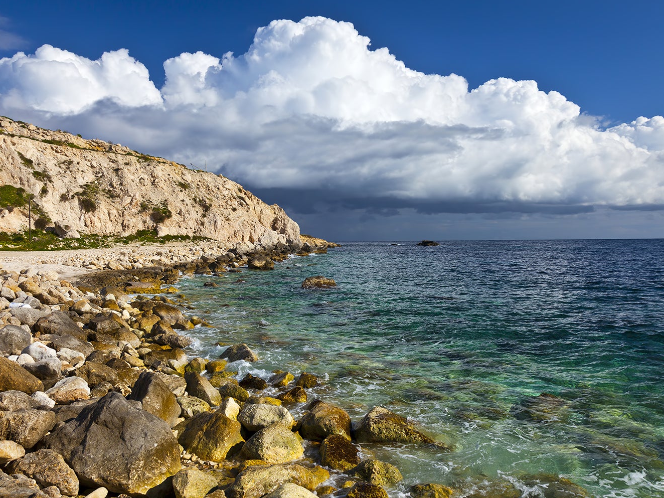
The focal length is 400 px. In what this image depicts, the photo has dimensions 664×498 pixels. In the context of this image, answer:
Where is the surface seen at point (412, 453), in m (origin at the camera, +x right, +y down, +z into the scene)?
(1.79, 4.54, 8.86)

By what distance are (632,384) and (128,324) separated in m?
20.3

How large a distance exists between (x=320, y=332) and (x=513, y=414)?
11.4 meters

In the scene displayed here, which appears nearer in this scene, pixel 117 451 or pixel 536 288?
pixel 117 451

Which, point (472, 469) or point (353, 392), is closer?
point (472, 469)

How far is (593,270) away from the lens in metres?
55.7

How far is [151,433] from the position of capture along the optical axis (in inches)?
290

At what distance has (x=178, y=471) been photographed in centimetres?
708

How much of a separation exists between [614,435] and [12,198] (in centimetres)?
7070

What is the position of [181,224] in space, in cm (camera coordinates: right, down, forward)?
(-2948, -472, 7981)

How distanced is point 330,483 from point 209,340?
491 inches

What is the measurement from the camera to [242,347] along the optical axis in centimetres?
1584

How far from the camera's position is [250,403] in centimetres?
1056

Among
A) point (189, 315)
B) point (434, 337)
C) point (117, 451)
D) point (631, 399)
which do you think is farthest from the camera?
point (189, 315)

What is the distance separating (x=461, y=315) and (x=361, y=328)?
6.99 metres

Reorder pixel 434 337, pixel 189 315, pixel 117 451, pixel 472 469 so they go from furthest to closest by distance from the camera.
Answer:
1. pixel 189 315
2. pixel 434 337
3. pixel 472 469
4. pixel 117 451

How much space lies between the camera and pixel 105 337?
52.8 feet

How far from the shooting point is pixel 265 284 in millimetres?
40685

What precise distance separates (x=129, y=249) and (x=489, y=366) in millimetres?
55584

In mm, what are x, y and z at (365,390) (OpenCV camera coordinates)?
(1091, 4526, 12806)

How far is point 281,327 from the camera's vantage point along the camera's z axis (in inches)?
867

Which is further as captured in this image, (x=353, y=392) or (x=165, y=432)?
(x=353, y=392)

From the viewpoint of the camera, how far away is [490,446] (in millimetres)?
9187
